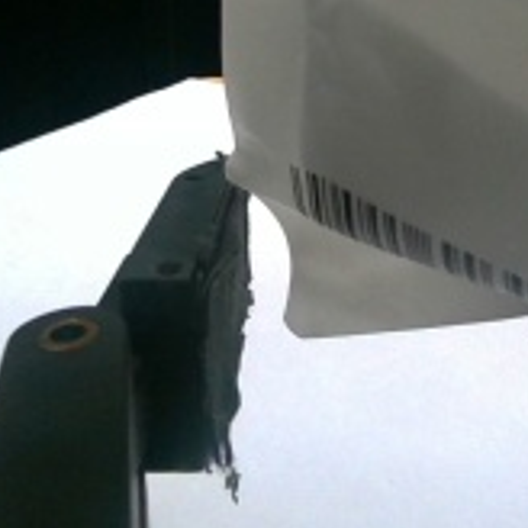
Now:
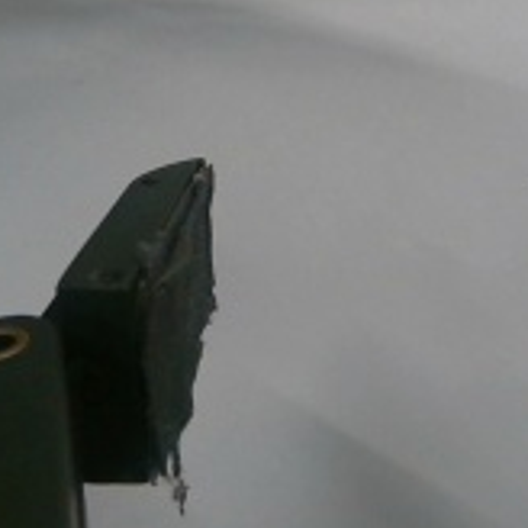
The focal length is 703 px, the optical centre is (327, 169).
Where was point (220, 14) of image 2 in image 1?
hidden
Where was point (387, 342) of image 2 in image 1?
out of view
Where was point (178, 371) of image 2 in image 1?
on the gripper
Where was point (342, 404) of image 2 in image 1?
out of view
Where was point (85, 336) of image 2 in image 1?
on the gripper
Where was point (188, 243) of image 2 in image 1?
on the gripper
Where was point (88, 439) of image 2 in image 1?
on the gripper
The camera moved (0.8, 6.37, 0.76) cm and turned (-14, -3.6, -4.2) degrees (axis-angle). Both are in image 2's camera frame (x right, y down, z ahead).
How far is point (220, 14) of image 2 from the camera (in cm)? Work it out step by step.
In image 1: hidden, so can't triangulate
Depth: about 27.2 cm
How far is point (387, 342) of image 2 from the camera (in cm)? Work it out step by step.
In image 1: out of view, so can't triangulate
Depth: about 15.6 cm
